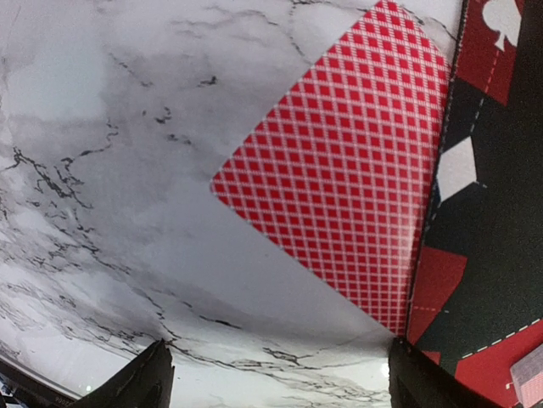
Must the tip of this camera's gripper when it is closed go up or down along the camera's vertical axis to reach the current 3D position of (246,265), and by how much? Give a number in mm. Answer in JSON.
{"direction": "up", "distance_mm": 38}

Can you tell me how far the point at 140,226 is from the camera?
74 millimetres

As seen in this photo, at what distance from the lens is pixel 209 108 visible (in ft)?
0.200

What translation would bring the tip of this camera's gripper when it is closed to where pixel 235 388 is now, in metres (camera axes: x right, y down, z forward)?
(-0.019, 0.024, 0.014)

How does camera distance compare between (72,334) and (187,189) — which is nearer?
(187,189)

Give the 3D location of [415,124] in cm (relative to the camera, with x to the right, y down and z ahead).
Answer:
(3.3, -2.0, 6.0)

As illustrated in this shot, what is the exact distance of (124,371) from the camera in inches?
2.69

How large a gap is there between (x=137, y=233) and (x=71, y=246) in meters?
0.030

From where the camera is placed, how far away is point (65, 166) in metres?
0.067

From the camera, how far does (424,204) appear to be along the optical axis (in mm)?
69

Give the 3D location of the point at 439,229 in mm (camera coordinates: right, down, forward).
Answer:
(44, 5, 69)

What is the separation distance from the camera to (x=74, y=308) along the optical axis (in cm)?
9.3

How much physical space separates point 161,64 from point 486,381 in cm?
19.1

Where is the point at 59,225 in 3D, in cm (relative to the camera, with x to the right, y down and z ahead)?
(-7.2, 0.5, 7.6)

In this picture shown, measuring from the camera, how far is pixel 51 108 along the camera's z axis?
0.060m

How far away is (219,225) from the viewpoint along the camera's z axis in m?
0.073

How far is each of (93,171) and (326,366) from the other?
0.104 metres

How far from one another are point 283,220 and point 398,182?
0.100 ft

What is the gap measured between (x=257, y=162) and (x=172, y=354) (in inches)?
3.30

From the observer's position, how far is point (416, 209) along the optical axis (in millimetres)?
69

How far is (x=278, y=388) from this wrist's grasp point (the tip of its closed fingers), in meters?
0.025

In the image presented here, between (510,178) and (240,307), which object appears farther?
(240,307)

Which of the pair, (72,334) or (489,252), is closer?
(489,252)

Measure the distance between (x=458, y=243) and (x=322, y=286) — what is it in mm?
42

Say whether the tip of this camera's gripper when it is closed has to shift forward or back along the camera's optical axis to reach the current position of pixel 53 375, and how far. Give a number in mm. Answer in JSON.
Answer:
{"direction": "forward", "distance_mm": 34}
